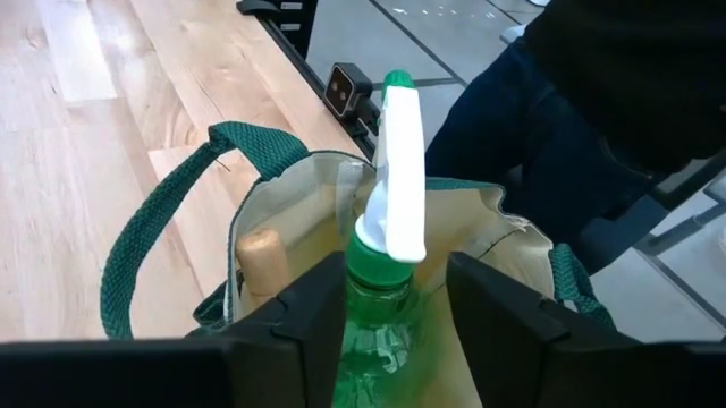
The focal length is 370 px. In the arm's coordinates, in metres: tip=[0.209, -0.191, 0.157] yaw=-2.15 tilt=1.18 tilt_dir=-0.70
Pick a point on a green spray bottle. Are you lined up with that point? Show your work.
Green spray bottle: at (380, 306)
Spot straight below the gripper: (368, 324)
Error right in the picture ≈ 0.003 m
Error up in the picture ≈ 0.005 m
Picture right, in the arm's axes = (cos(yaw), sin(yaw)) = (cos(-2.15), sin(-2.15)) = (-0.547, -0.837)
Picture up, in the arm's axes = (-sin(yaw), cos(yaw)) = (0.837, -0.547)
Move = error right · picture right + error up · picture up = 0.003 · (-0.547, -0.837) + 0.005 · (0.837, -0.547) = (0.003, -0.005) m
New position = tip + move = (0.209, -0.191) + (0.003, -0.005) = (0.212, -0.196) m
Distance to move = √(0.003² + (-0.005)²) = 0.006 m
Lined up (within 0.02 m)? 0.006 < 0.02, so yes
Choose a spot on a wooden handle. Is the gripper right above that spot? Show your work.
Wooden handle: at (263, 260)
Spot straight below the gripper: (368, 324)
Error right in the picture ≈ -0.041 m
Error up in the picture ≈ 0.013 m
Picture right, in the arm's axes = (cos(yaw), sin(yaw)) = (cos(-2.15), sin(-2.15)) = (-0.547, -0.837)
Picture up, in the arm's axes = (-sin(yaw), cos(yaw)) = (0.837, -0.547)
Move = error right · picture right + error up · picture up = -0.041 · (-0.547, -0.837) + 0.013 · (0.837, -0.547) = (0.033, 0.027) m
New position = tip + move = (0.209, -0.191) + (0.033, 0.027) = (0.242, -0.164) m
Distance to move = √(0.033² + 0.027²) = 0.043 m
Lined up (within 0.02 m)? 0.043 ≥ 0.02, so no
